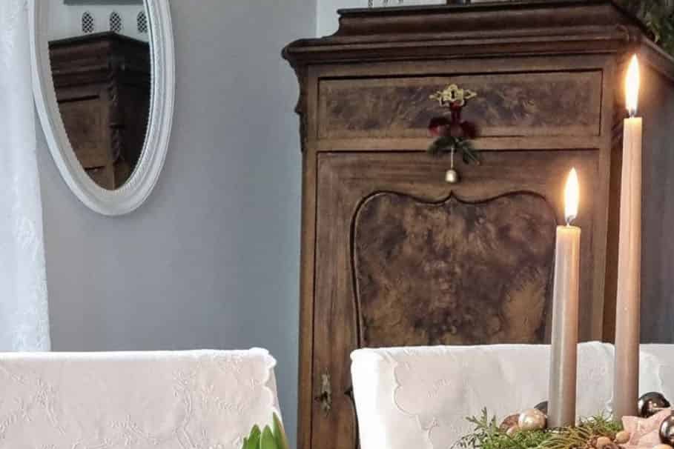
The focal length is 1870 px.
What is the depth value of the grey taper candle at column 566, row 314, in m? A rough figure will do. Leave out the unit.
1.3
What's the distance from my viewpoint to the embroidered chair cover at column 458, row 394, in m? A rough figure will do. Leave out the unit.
2.0
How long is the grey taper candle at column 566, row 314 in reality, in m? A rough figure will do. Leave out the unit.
0.2
